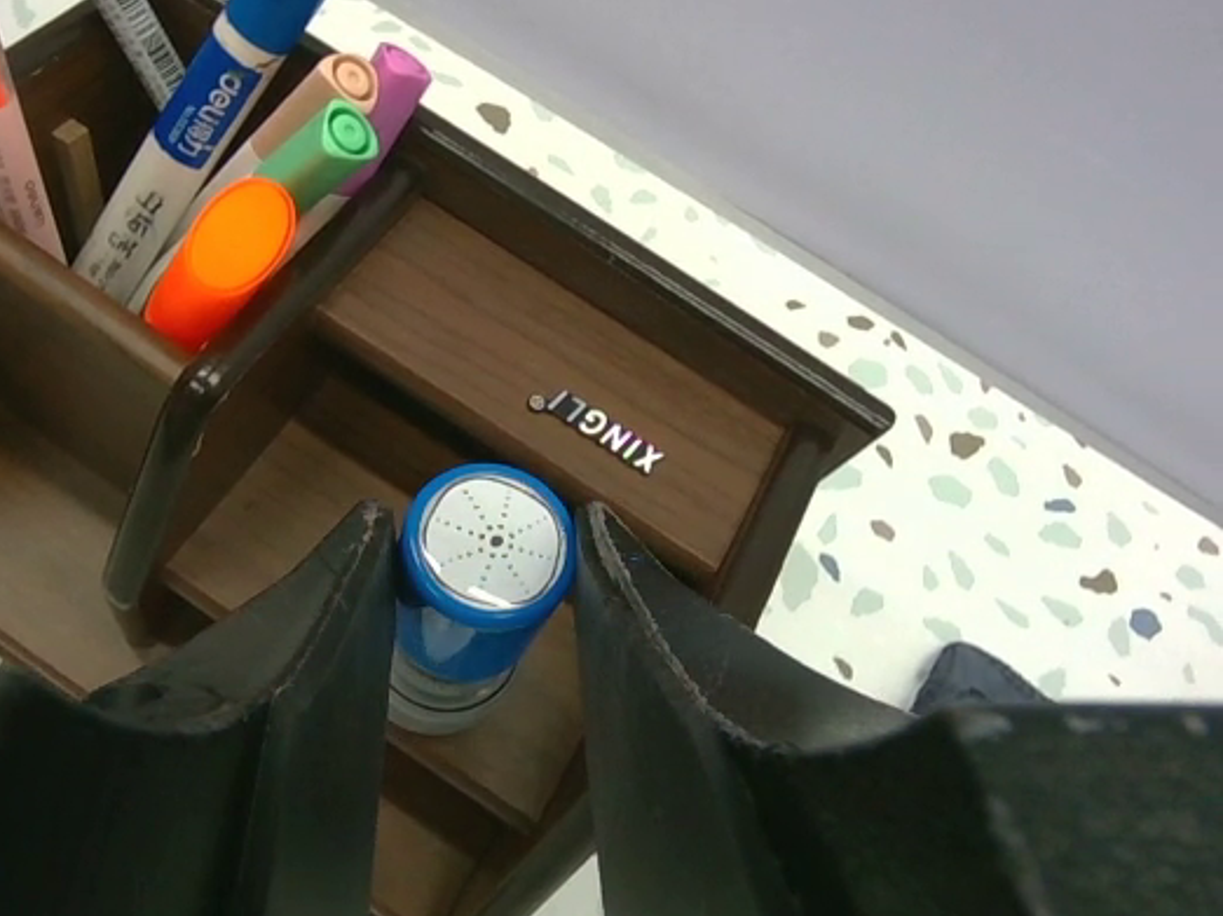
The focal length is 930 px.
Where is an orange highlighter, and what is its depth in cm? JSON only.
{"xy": [235, 244], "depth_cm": 15.9}
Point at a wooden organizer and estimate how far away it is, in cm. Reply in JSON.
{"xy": [22, 455], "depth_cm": 23.3}
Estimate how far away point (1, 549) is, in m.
0.223
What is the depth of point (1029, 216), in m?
0.379
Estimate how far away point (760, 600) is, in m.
0.167
